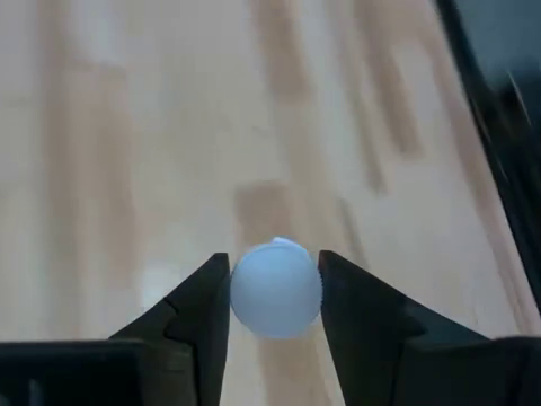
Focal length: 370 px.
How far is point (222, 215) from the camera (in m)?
0.31
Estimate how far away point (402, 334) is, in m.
0.06
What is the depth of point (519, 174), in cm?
31.4
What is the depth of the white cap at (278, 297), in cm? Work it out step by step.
Physical size ≈ 2.6 cm
Opposite edges: (256, 246), (295, 335)
Size in the image = √((295 − 256)² + (335 − 246)²) = 97 px
Depth = focal length × physical size ÷ size in the image = 370 × 2.6 ÷ 97 = 9.9 cm
